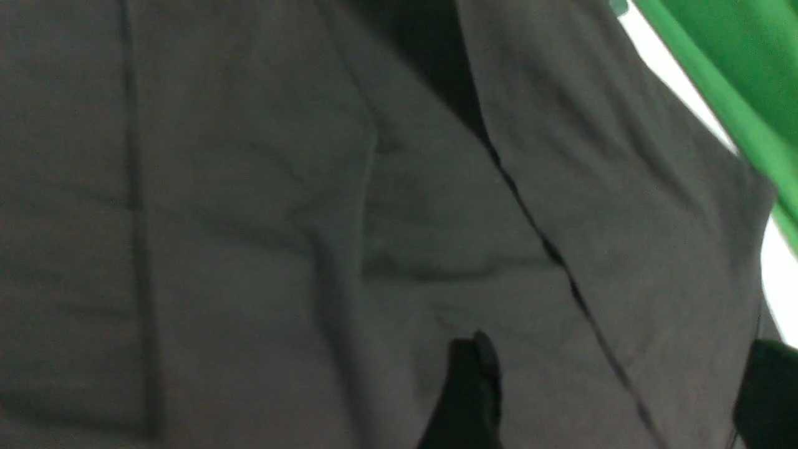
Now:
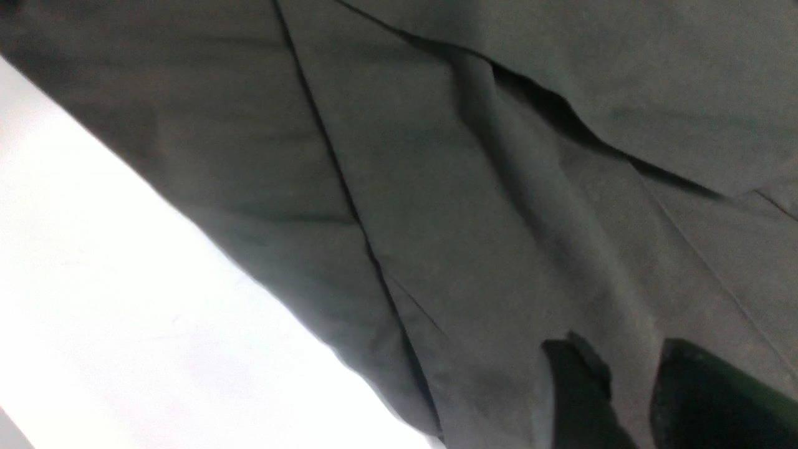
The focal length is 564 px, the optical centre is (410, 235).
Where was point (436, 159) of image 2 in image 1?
[277, 365]
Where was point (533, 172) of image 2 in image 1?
[385, 396]
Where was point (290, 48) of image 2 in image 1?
[132, 208]
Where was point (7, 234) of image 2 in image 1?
out of view
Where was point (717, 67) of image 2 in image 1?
[576, 311]
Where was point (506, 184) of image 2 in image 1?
[352, 407]
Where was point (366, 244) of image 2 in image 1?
out of view
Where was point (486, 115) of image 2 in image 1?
[344, 323]
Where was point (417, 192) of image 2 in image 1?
[245, 404]
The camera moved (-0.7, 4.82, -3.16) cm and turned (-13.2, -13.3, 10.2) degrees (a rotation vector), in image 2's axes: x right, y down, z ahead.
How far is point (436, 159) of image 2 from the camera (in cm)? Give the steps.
Same point in image 1: (277, 365)
Lens distortion: small
With the camera's turn undone = (277, 365) rotated by (13.2, 13.3, -10.2) degrees = (424, 240)
Disparity in y = 240 - 159 = 81 px
Pixels from centre = 240 - 235 = 5 px
Depth = (focal length × move down - pixels from centre × move ahead) / disparity = (564 × 4.82 - 5 × (-3.16)) / 81 = (2718.48 - (-15.8)) / 81 = 2734.28 / 81 = 33.8 cm
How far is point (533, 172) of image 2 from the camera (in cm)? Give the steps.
Same point in image 1: (385, 396)
Lens distortion: small
With the camera's turn undone = (385, 396) rotated by (13.2, 13.3, -10.2) degrees = (533, 254)
Disparity in y = 254 - 172 = 82 px
Pixels from centre = 254 - 235 = 19 px
Depth = (focal length × move down - pixels from centre × move ahead) / disparity = (564 × 4.82 - 19 × (-3.16)) / 82 = (2718.48 - (-60.04)) / 82 = 2778.52 / 82 = 33.9 cm
